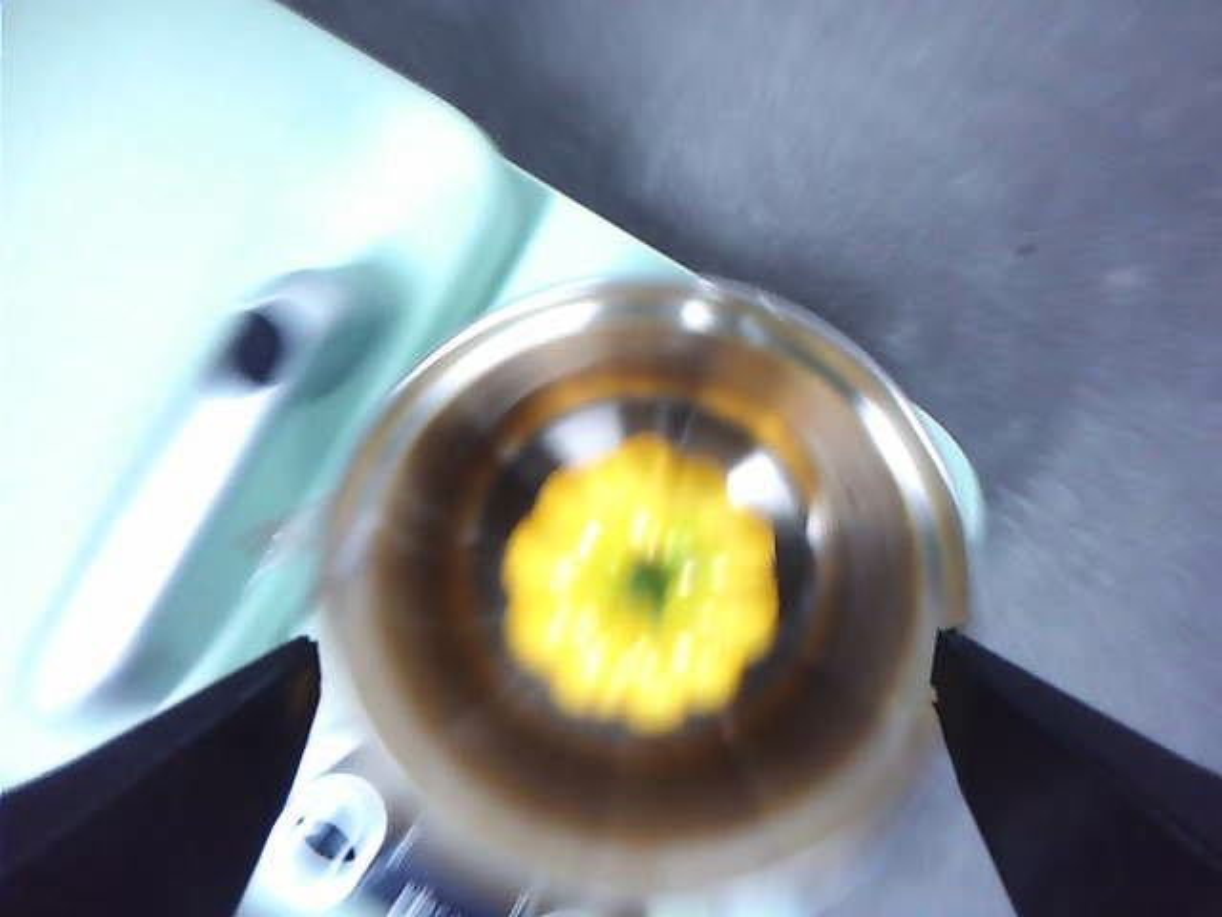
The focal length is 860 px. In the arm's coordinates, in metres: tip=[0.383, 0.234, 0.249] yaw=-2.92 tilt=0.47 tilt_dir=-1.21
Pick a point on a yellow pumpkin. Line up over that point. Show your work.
Yellow pumpkin: at (644, 579)
Spot straight below the gripper: (655, 605)
Gap right in the picture: about -0.003 m
Gap up in the picture: about 0.007 m
Picture right, in the arm's axes = (cos(yaw), sin(yaw)) = (cos(-2.92), sin(-2.92)) = (-0.976, -0.220)
Picture up, in the arm's axes = (-sin(yaw), cos(yaw)) = (0.220, -0.976)
Move = gap right * picture right + gap up * picture up = -0.003 * (-0.976, -0.220) + 0.007 * (0.220, -0.976) = (0.004, -0.006) m
New position = tip + move = (0.383, 0.234) + (0.004, -0.006) = (0.387, 0.228) m
Distance to move = sqrt(0.004^2 + (-0.006)^2) = 0.007 m
Already lined up (within 0.02 m)? 0.007 < 0.02, so yes
